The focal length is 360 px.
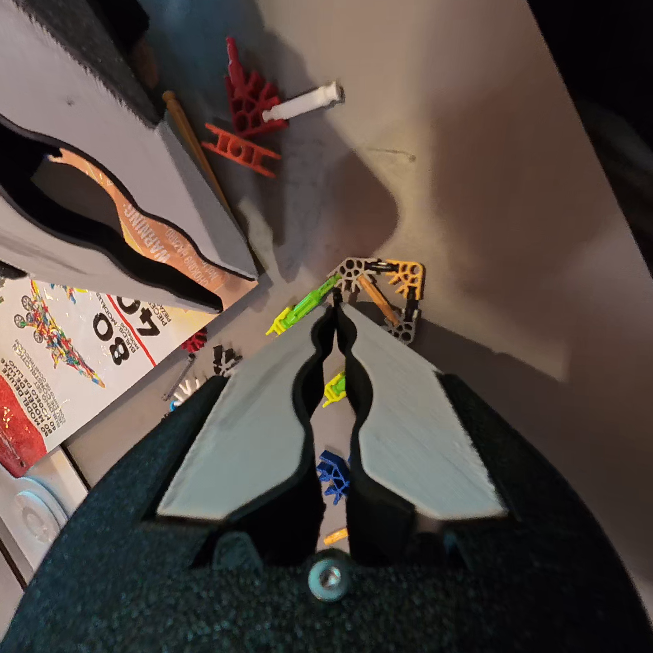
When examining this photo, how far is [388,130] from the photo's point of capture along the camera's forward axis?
14.0cm

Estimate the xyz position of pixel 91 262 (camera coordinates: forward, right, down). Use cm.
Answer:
(12.6, -7.8, -2.1)

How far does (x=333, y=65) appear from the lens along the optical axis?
0.14m

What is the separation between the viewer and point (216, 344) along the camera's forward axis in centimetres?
19.9

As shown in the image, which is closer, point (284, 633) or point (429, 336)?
point (284, 633)

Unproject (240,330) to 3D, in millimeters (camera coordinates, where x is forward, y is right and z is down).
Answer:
(190, -44, 3)

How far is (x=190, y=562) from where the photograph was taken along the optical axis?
5.6 cm

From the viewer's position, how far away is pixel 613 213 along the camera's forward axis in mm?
115

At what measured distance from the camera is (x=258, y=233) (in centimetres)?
17.3

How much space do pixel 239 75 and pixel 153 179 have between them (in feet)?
0.24

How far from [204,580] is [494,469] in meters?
0.05

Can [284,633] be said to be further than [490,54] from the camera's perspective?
No

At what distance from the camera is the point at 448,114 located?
13.0cm

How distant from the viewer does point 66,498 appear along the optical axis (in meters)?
0.30

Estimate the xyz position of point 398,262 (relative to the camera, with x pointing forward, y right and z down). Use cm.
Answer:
(14.5, 2.9, -2.5)

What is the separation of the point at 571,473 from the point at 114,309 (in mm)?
233

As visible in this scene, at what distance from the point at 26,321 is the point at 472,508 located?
0.31m

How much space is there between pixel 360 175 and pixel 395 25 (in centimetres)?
4.9

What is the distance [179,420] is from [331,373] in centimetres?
9.6

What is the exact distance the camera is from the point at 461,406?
84mm
